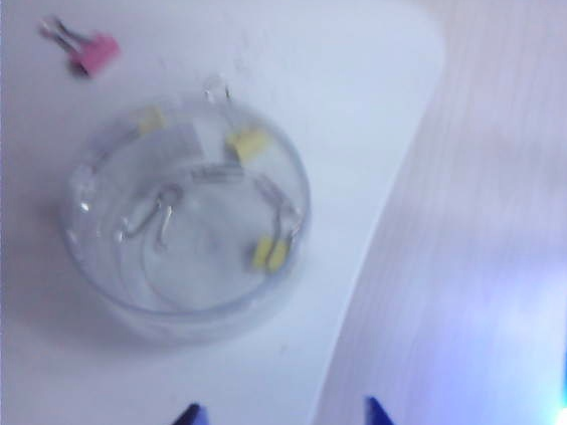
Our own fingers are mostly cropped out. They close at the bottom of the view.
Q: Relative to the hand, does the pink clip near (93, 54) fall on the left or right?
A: left
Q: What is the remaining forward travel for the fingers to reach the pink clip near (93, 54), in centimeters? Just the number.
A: 22.2
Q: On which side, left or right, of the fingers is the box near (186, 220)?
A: left
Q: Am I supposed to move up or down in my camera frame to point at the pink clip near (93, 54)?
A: up
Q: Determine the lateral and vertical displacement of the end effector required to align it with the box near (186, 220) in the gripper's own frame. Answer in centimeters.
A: left by 7.1, down by 3.6
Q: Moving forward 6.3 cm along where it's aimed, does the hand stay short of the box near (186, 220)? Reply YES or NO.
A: YES
